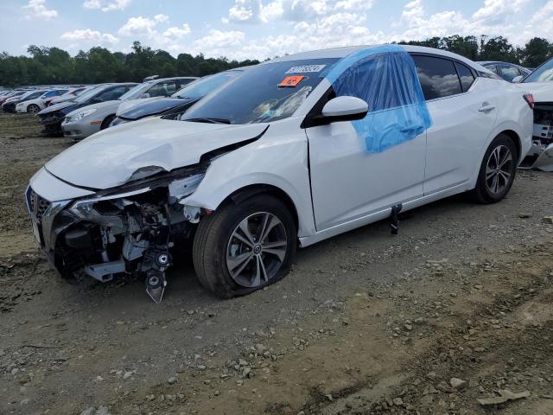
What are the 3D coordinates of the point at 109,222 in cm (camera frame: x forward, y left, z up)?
(306, 107, -10)

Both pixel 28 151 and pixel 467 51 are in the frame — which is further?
pixel 467 51

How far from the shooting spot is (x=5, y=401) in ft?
8.32

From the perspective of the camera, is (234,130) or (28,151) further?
(28,151)

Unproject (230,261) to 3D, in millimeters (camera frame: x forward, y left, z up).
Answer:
(3275, 317, -370)

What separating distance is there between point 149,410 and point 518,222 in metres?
3.93

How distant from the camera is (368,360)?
105 inches

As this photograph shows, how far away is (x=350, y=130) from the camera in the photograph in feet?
12.3

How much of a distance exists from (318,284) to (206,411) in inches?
57.4

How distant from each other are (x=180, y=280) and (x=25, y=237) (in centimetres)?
218

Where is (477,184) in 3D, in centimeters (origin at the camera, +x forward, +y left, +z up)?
(506, -213, 24)

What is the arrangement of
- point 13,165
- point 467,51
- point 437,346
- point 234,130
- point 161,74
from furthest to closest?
point 161,74, point 467,51, point 13,165, point 234,130, point 437,346

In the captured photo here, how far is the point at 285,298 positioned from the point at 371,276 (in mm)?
752

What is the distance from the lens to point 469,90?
188 inches

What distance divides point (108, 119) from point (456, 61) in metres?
9.21

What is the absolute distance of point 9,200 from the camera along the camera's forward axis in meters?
6.52

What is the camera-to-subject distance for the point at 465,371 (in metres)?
2.53

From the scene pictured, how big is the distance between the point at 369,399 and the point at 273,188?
1.55 m

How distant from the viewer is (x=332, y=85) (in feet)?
12.2

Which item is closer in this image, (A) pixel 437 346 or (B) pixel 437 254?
(A) pixel 437 346

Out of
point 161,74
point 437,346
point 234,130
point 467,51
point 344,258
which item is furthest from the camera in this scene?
point 161,74

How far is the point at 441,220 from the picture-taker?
488 centimetres

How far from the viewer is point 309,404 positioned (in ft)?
7.76
